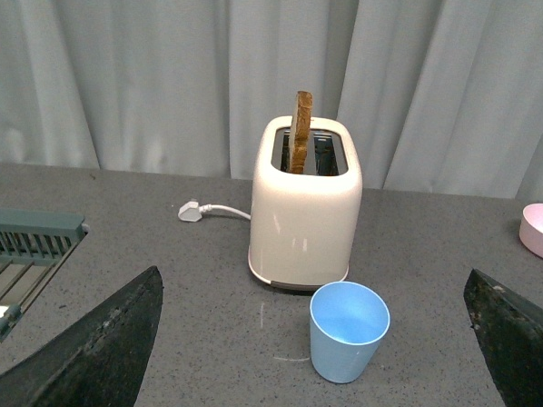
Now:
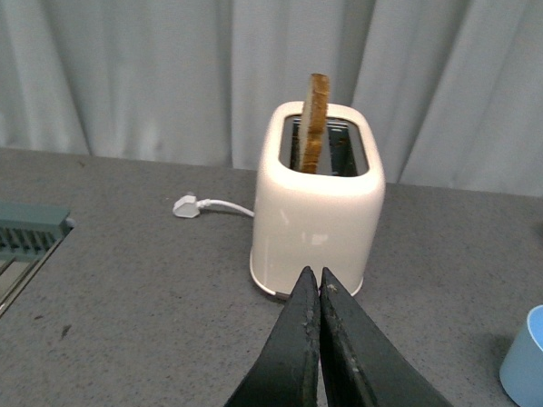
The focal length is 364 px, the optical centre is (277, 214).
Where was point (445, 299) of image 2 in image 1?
[422, 286]
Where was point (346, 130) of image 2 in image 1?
[330, 139]
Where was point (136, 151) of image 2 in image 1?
[143, 165]
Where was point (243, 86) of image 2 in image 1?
[240, 104]
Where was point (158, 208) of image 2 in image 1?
[164, 214]
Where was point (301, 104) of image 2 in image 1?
[290, 118]
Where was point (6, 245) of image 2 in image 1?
[26, 251]
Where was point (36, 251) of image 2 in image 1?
[53, 255]
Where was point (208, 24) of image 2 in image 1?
[208, 51]
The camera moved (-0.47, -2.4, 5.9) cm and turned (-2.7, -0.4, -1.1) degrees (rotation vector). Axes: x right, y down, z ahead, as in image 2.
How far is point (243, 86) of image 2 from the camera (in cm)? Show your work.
Same point in image 1: (240, 104)
Lens distortion: small
Corrected for the turn = (240, 104) rotated by (2.7, 0.4, 1.1) degrees = (244, 84)
Disparity in y = 84 - 86 = -2 px, too small to triangulate
Depth by eye ≈ 57.5 cm
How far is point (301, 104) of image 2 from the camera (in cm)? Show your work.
Same point in image 1: (290, 118)
Lens distortion: small
Corrected for the turn = (290, 118) rotated by (2.7, 0.4, 1.1) degrees = (295, 100)
Disparity in x = 295 - 301 = -6 px, too small to triangulate
Depth by eye ≈ 47.0 cm
